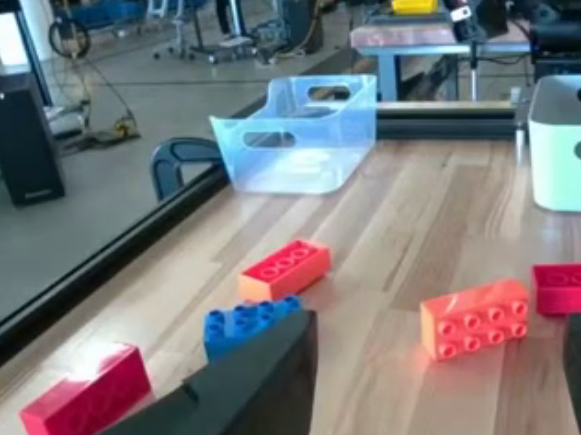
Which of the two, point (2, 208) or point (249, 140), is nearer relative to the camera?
point (249, 140)

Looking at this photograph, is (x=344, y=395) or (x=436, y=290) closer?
(x=344, y=395)

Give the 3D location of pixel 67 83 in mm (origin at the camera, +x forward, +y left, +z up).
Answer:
(4597, 1545, 947)

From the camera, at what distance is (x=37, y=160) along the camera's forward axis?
325.0 cm

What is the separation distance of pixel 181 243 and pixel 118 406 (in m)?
0.22

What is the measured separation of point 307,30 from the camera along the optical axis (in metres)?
4.38

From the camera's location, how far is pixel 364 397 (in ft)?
1.07

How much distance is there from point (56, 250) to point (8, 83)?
100.9cm

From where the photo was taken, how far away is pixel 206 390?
0.249 feet

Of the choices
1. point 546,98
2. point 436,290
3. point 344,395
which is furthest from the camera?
point 546,98

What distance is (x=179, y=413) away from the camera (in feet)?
0.23

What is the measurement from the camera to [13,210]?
3.21 metres

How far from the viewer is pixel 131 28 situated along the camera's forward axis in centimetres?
502.3

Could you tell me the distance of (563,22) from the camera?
0.59 meters

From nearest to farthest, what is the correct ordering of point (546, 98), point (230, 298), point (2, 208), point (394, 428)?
point (394, 428) → point (230, 298) → point (546, 98) → point (2, 208)

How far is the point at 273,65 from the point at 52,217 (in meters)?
2.12

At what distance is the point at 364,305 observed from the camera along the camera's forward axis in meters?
0.41

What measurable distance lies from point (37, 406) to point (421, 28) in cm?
172.0

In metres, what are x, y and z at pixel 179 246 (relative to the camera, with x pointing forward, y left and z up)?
(0.549, 0.094, -0.026)

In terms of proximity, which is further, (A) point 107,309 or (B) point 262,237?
(B) point 262,237

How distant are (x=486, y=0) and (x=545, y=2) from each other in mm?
72

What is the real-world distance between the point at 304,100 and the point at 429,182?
22.4cm

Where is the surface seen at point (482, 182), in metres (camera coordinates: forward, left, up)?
(0.587, -0.196, 0.036)
